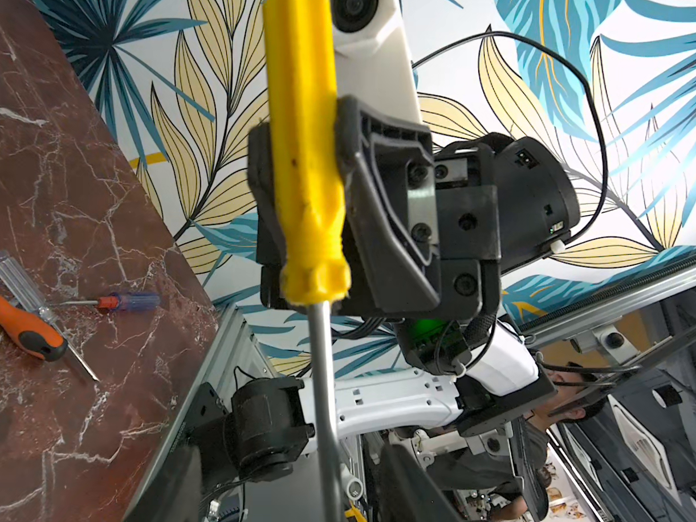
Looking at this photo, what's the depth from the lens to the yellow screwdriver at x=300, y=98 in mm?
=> 80 millimetres.
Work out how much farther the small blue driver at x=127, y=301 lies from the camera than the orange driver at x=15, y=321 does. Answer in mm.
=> 139 millimetres.
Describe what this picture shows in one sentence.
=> A robot gripper holds a screwdriver in front of a leaf-patterned surface, with more hand tools lying on a marbled tabletop to the left and robot arm parts below.
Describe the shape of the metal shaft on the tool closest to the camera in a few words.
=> Long, straight and thin
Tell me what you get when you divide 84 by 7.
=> Dividing 84 by 7 gives 12.
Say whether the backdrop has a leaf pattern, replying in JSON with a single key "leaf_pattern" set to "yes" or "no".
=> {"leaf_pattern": "yes"}
